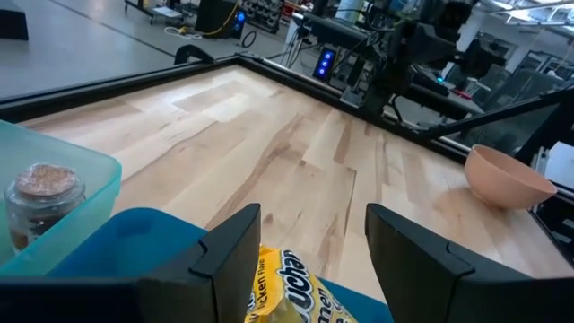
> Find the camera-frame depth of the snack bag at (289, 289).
135 millimetres
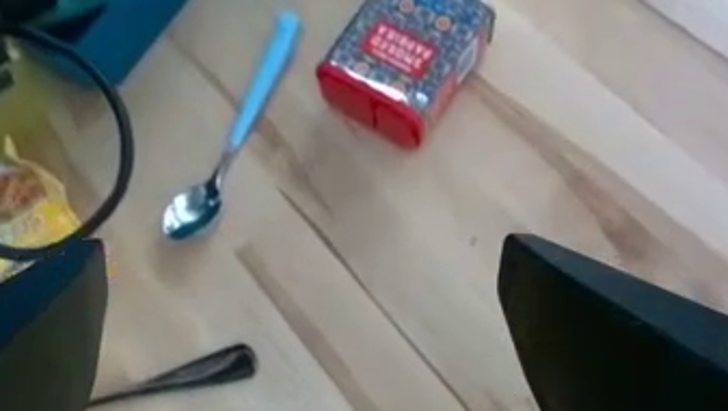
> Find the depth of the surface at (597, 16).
424 millimetres
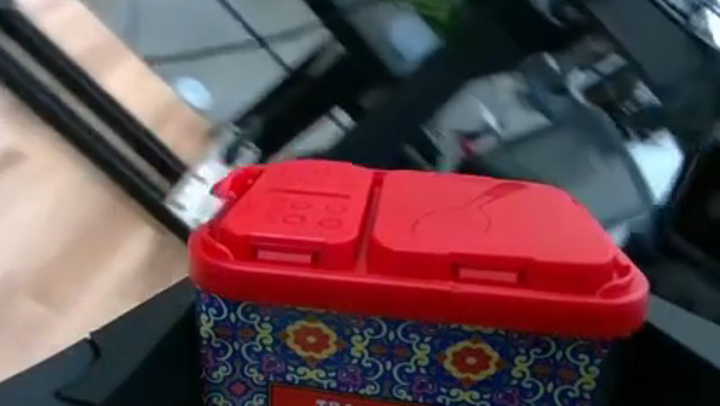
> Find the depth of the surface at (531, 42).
462 millimetres
